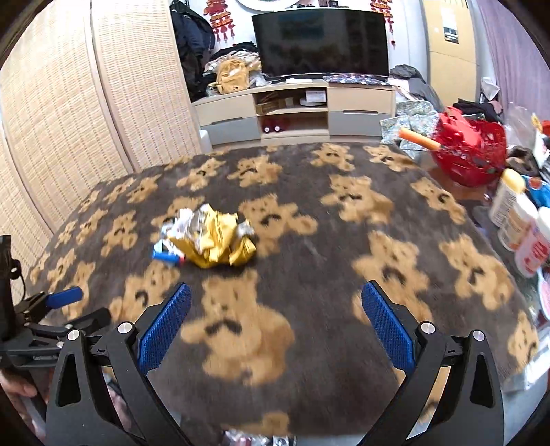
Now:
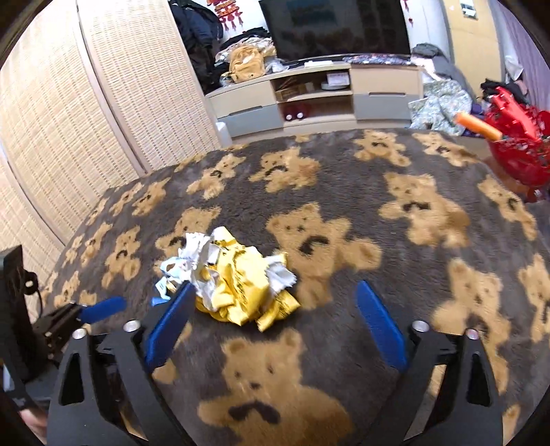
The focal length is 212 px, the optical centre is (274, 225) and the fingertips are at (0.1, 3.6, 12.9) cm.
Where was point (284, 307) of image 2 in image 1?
[246, 247]
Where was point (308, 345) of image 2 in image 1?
[262, 278]
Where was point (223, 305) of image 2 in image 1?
[207, 247]
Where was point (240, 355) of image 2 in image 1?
[215, 289]
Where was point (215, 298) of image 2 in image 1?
[201, 243]
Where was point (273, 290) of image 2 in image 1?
[240, 233]
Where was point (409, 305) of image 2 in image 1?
[334, 256]
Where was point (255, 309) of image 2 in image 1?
[227, 247]
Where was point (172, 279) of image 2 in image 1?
[168, 239]
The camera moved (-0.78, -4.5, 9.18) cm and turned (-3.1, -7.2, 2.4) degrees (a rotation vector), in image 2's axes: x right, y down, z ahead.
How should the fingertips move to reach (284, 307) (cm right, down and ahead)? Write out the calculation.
Match in image 1: (246, 247)
Lens distortion: small
With the camera's turn undone = (246, 247) rotated by (3.1, 7.2, -2.4) degrees = (274, 236)
Disparity in y = 236 − 307 = -71 px
Pixels from centre = 236 − 225 = 11 px
Depth = (focal length × move down − pixels from centre × move ahead) ÷ disparity = (212 × (-4.5) − 11 × 9.18) ÷ (-71) = (-954 − 100.98) ÷ (-71) = -1054.98 ÷ (-71) = 14.9 cm
Right of the camera ≈ 0.7 cm
Down from the camera ≈ 6.1 cm
Offset = (right, down, depth) − fingertips = (0.7, 6.1, 14.9) − (0.1, 3.6, 12.9) = (0.6, 2.5, 2.0) cm
Between the fingers? no
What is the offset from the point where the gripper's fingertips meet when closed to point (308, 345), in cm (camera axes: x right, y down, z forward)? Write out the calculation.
Match in image 1: (262, 278)
Lens distortion: too large to triangulate
Depth by eye ≈ 14.2 cm
Right of the camera ≈ 2.6 cm
Down from the camera ≈ 9.1 cm
Offset = (right, down, depth) − fingertips = (2.6, 9.1, 14.2) − (0.1, 3.6, 12.9) = (2.5, 5.5, 1.3) cm
Between the fingers? no
